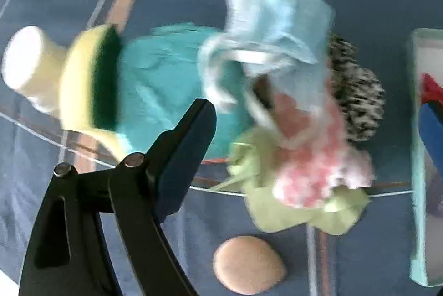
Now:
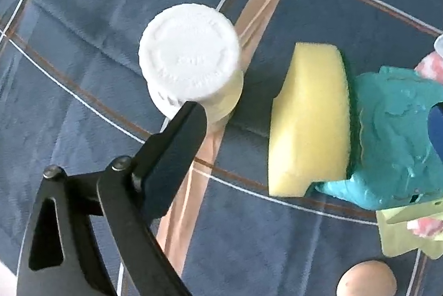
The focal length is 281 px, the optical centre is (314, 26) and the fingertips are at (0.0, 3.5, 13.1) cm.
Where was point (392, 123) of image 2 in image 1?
[142, 76]
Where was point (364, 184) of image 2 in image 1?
[125, 136]
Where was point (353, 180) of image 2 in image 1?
[120, 135]
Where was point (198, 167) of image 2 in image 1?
[85, 154]
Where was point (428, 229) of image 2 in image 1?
[298, 198]
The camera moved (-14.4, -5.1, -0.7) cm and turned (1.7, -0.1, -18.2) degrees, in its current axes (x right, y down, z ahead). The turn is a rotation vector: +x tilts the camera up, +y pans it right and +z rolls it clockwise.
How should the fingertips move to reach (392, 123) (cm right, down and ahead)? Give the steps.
Same point in image 1: (142, 76)
Lens distortion: too large to triangulate
Estimated depth ≈ 14.2 cm
Right of the camera ≈ 4.2 cm
Down from the camera ≈ 5.2 cm
Offset = (right, down, depth) − fingertips = (4.2, 5.2, 14.2) − (0.0, 3.5, 13.1) = (4.2, 1.7, 1.1) cm
If I closed now, would that point be between the fingertips? no
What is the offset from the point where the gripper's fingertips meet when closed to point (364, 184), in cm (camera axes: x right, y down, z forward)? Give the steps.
Same point in image 1: (125, 136)
Lens distortion: too large to triangulate
Estimated depth ≈ 12.5 cm
Right of the camera ≈ 2.5 cm
Down from the camera ≈ 8.0 cm
Offset = (right, down, depth) − fingertips = (2.5, 8.0, 12.5) − (0.0, 3.5, 13.1) = (2.5, 4.5, -0.6) cm
If I closed now, would that point be between the fingertips? no
